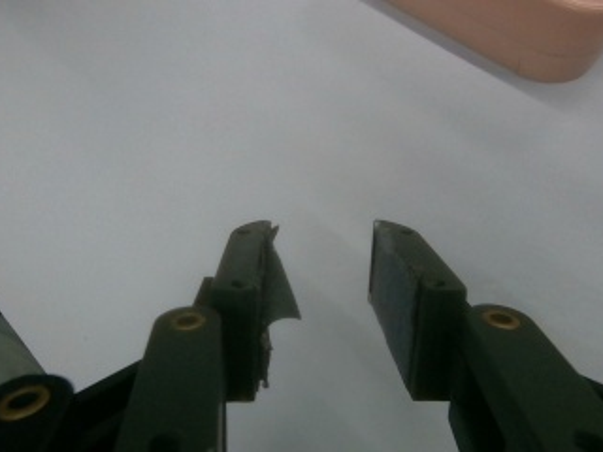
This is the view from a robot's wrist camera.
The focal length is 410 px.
For the surface at [537, 247] and the surface at [168, 34], whose distance to the camera is larger?

the surface at [168, 34]

I want to know how far the surface at [255, 194] is from the camera.

~167 millimeters

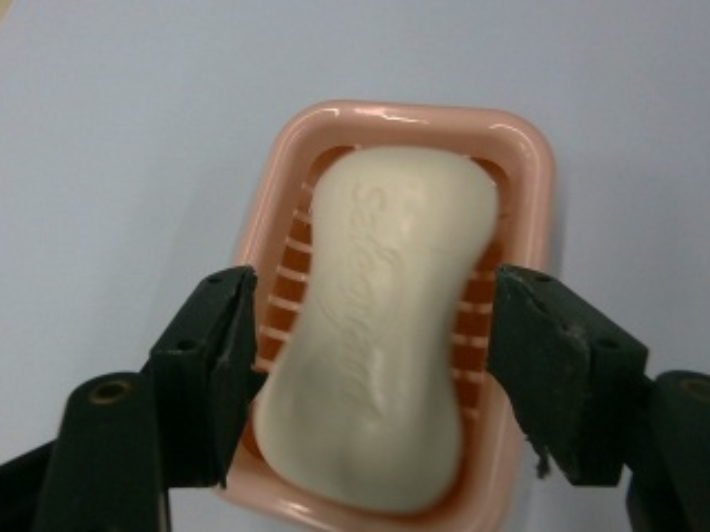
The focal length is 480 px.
For the surface at [65, 293] and the surface at [14, 149], whose distance to the camera is larger?

the surface at [14, 149]

I want to know how far the surface at [74, 406] is from the camera.

~63 millimeters

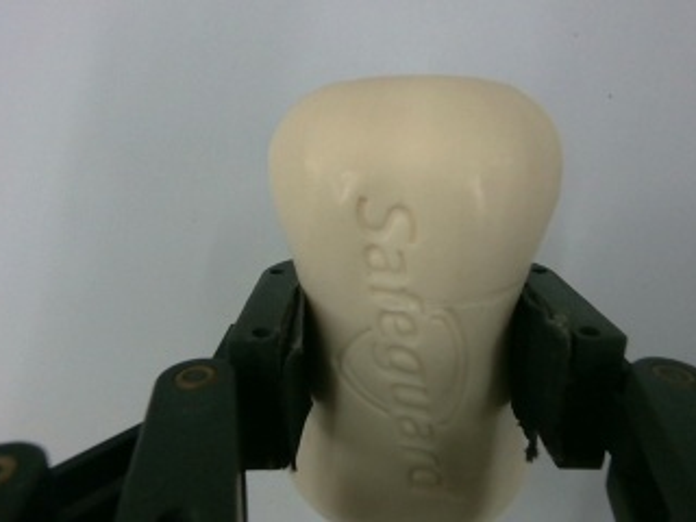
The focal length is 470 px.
For the surface at [314, 403] and the surface at [235, 259], whose distance to the camera is larger?

the surface at [235, 259]

I want to know how far the surface at [207, 338] is from the camera.

~163 millimeters

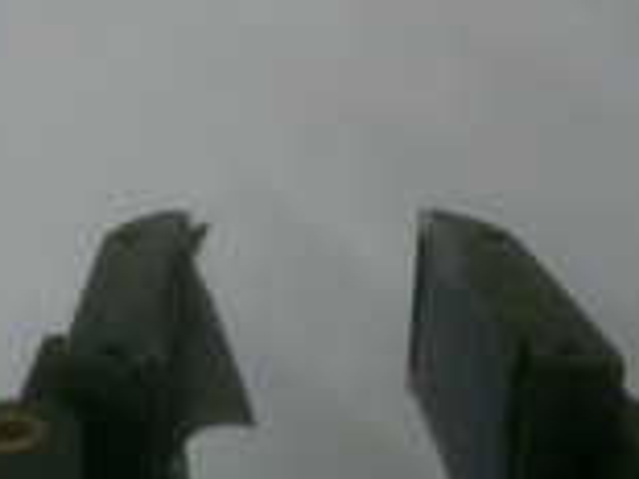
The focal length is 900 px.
For the surface at [109, 460] and the surface at [517, 39], whose distance to the camera is larger?

the surface at [517, 39]

I want to know how far the surface at [406, 270] is from the camera.

~159 millimeters

